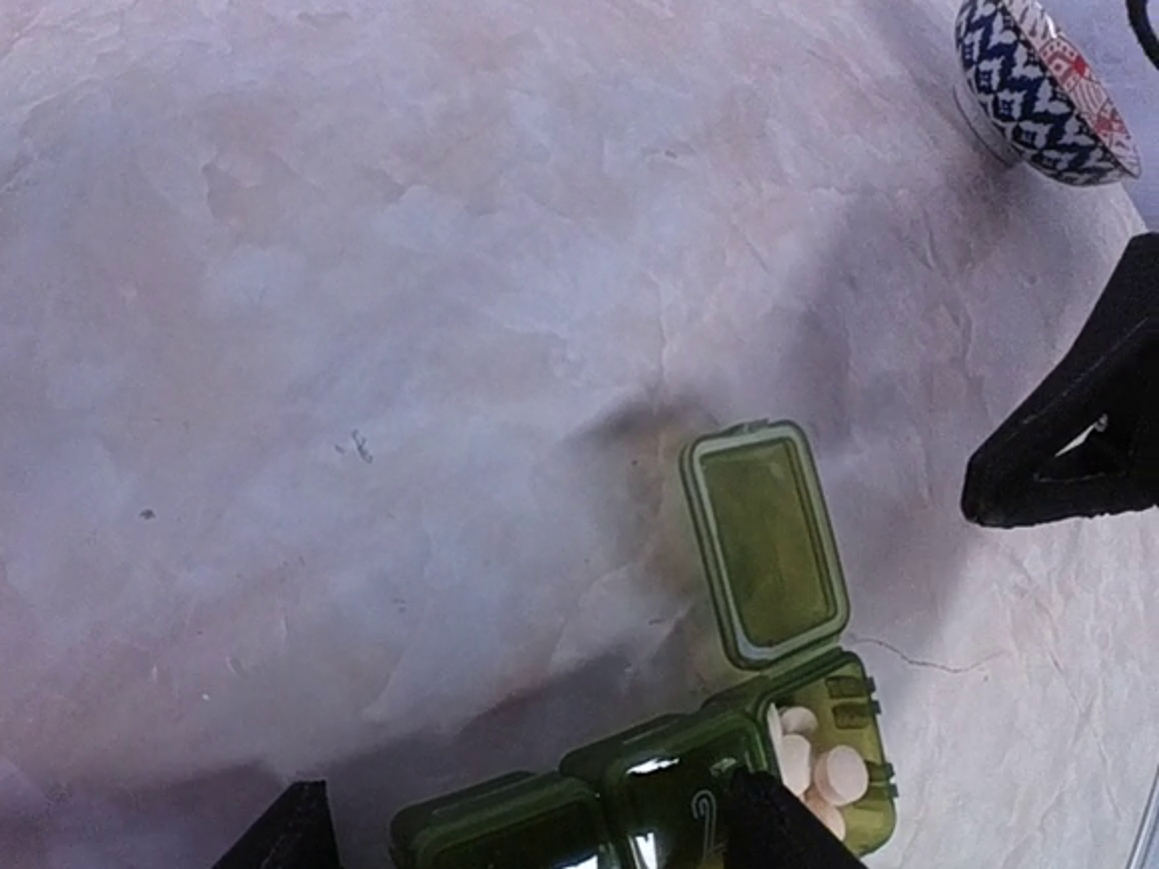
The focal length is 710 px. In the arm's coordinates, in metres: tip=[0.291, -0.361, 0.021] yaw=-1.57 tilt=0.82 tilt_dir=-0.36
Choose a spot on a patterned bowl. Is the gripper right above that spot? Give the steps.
Patterned bowl: pixel (1032, 98)
Where the gripper would land: (530, 813)
Error right in the picture ~ 0.204 m
Error up in the picture ~ 0.213 m
Picture right, in the arm's axes = (cos(yaw), sin(yaw)) = (cos(-1.57), sin(-1.57)) = (0.001, -1.000)
Picture up, in the arm's axes = (-sin(yaw), cos(yaw)) = (1.000, 0.001)
Move = error right * picture right + error up * picture up = 0.204 * (0.001, -1.000) + 0.213 * (1.000, 0.001) = (0.213, -0.204) m
Goal = tip + move = (0.291, -0.361) + (0.213, -0.204) = (0.504, -0.565) m
Distance to move = sqrt(0.213**2 + (-0.204)**2) = 0.295 m
Lined up (within 0.02 m)? 0.295 >= 0.02, so no
